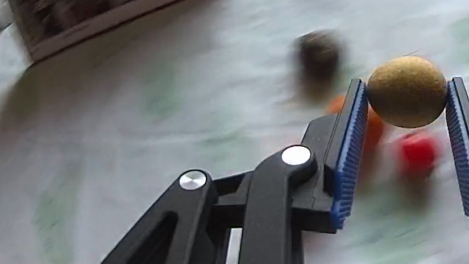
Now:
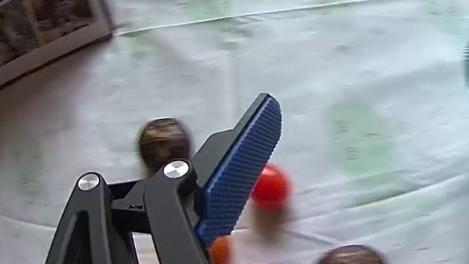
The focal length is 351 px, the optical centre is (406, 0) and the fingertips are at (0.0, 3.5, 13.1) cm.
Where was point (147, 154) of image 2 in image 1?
[309, 56]
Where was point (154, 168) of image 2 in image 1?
[314, 68]
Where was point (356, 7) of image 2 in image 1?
out of view
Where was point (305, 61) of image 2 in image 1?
out of view
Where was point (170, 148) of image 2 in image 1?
[328, 52]
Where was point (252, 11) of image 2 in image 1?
out of view
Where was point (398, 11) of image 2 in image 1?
out of view
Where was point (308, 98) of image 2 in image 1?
[433, 18]
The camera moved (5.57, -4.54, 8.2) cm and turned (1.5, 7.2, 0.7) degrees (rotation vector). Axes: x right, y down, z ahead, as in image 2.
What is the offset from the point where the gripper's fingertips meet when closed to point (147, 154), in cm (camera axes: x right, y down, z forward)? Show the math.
In image 1: (309, 56)
Lens distortion: too large to triangulate
Estimated depth ≈ 15.6 cm
Right of the camera ≈ -15.9 cm
Down from the camera ≈ 9.5 cm
From the fingertips = (right, down, depth) - fingertips = (-15.9, 9.5, 15.6) - (0.0, 3.5, 13.1) = (-15.9, 6.0, 2.5) cm
Would the fingertips close on that exact spot? no
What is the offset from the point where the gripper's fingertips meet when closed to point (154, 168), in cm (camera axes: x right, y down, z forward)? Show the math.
In image 1: (314, 68)
Lens distortion: too large to triangulate
Estimated depth ≈ 15.4 cm
Right of the camera ≈ -15.4 cm
Down from the camera ≈ 10.3 cm
From the fingertips = (right, down, depth) - fingertips = (-15.4, 10.3, 15.4) - (0.0, 3.5, 13.1) = (-15.4, 6.8, 2.3) cm
Would the fingertips close on that exact spot? no
